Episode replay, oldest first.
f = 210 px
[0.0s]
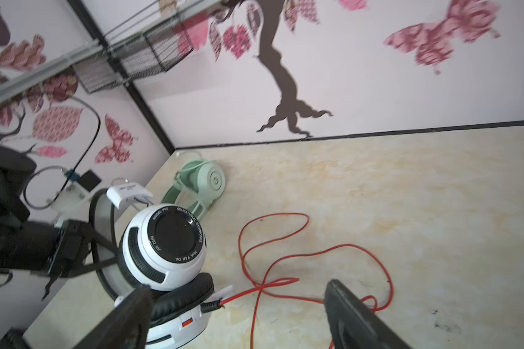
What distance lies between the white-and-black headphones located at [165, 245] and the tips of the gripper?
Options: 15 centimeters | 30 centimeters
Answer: 15 centimeters
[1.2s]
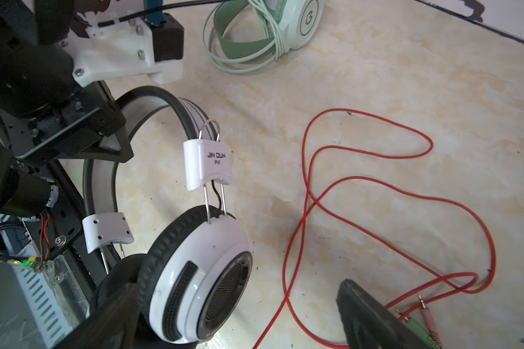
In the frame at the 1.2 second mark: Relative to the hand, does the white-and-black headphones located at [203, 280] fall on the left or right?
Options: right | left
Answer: left
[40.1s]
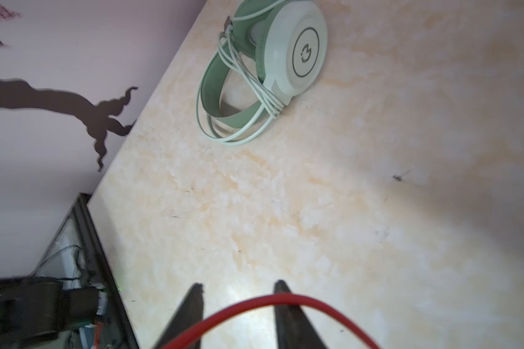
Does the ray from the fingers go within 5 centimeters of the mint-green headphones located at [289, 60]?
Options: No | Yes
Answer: No
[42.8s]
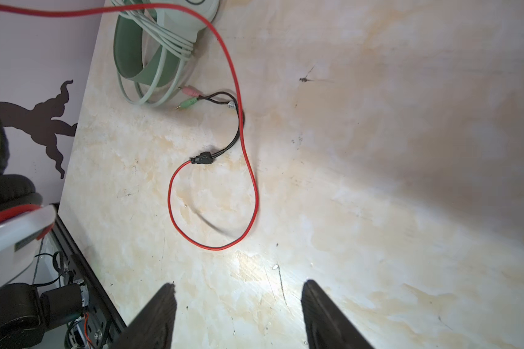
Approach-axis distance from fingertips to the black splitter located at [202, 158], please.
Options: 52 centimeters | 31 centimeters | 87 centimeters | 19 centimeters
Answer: 19 centimeters
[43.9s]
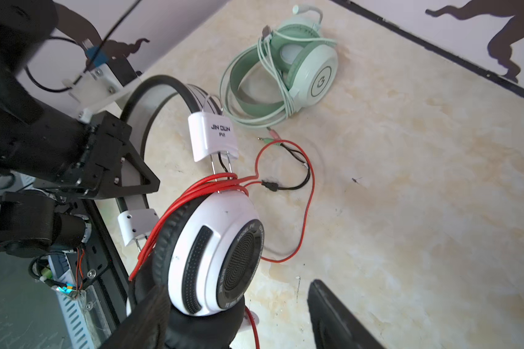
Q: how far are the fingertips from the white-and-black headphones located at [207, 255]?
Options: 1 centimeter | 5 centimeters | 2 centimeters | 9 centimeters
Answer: 5 centimeters
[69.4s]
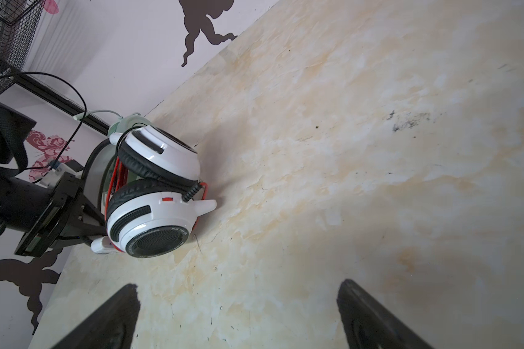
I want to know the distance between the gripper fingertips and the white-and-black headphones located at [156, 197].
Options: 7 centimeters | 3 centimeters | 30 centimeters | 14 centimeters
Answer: 14 centimeters
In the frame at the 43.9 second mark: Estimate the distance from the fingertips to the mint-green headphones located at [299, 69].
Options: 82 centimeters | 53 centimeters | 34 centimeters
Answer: 34 centimeters
